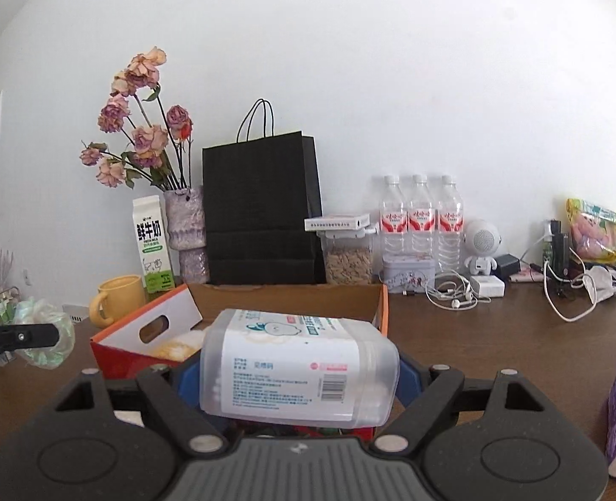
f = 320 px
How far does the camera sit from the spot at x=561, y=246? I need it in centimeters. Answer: Roughly 54.9 centimeters.
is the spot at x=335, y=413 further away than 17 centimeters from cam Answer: No
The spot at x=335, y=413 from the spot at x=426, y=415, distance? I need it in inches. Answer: It comes to 1.8 inches.
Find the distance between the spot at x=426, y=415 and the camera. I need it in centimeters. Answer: It's 6.3 centimeters away.
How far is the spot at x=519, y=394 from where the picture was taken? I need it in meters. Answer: 0.070 meters from the camera.
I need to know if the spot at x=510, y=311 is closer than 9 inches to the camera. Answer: No
